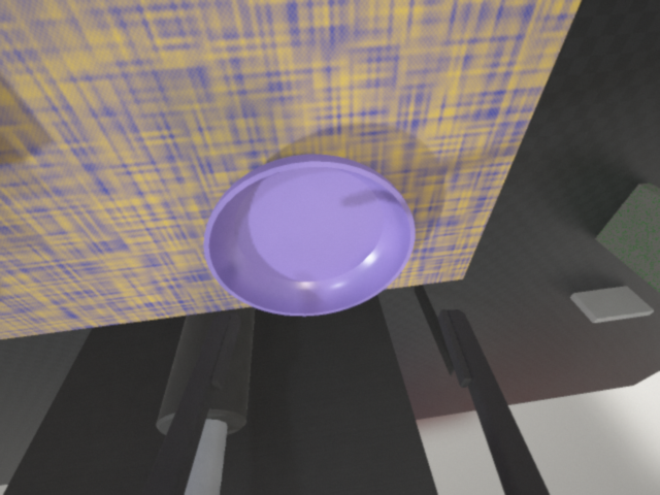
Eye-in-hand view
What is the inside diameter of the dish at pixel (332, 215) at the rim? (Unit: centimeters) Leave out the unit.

10

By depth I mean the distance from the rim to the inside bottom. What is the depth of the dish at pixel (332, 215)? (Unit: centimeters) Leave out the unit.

2

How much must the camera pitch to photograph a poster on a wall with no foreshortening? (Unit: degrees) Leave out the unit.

46

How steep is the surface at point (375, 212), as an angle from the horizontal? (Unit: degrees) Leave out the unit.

0

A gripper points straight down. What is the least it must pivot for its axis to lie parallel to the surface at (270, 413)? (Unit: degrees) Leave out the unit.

0

